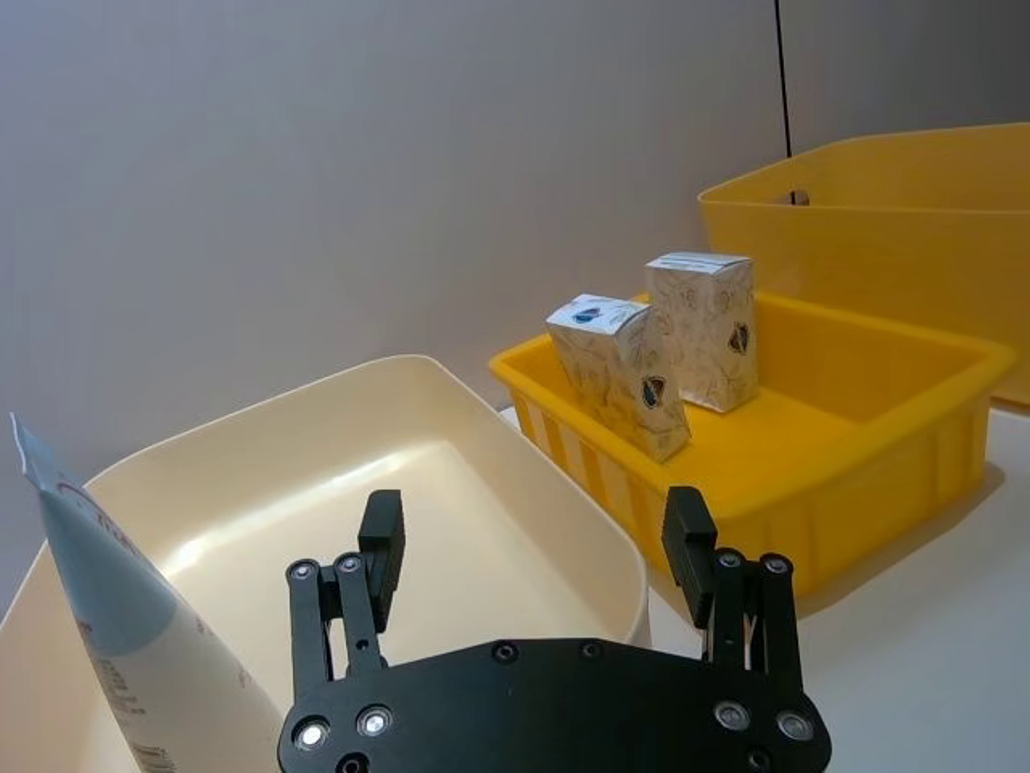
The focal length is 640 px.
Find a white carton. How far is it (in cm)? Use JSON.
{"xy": [605, 337], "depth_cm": 34.9}
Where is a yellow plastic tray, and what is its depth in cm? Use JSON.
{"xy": [910, 232], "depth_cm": 35.9}
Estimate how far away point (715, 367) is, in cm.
41.4
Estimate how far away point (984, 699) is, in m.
0.223
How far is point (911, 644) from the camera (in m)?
0.248
